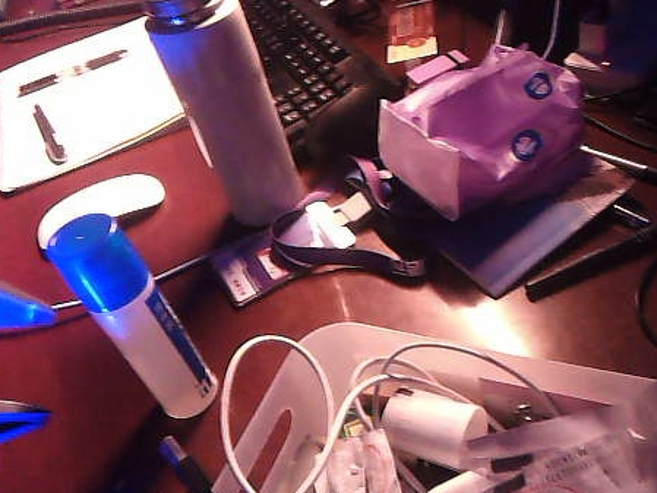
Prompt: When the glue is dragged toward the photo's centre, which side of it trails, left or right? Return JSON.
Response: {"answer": "left"}

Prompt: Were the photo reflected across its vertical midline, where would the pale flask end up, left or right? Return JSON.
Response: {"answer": "right"}

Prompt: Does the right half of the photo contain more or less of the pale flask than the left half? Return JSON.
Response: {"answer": "less"}

